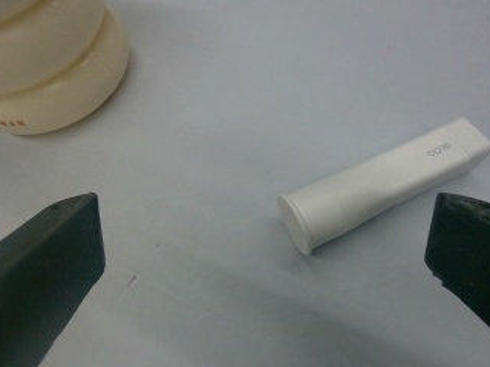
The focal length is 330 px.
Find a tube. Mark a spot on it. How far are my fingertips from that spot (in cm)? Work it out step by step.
Where the fingertips would meet: at (258, 208), depth ≈ 11.2 cm
Tube: at (382, 182), depth ≈ 12.5 cm
Ahead = object depth - fingertip depth = 12.5 - 11.2 = 1.3 cm
Right of the fingertips ≈ 4.8 cm
Down from the fingertips ≈ -0.9 cm
Total distance = √(ahead² + right² + down²) = √(1.3² + 4.8² + (-0.9)²) = 5.1 cm
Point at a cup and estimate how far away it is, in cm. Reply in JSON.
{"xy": [23, 64], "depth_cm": 14.8}
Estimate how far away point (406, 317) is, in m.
0.12
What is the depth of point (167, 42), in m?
0.22
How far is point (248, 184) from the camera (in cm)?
15.9
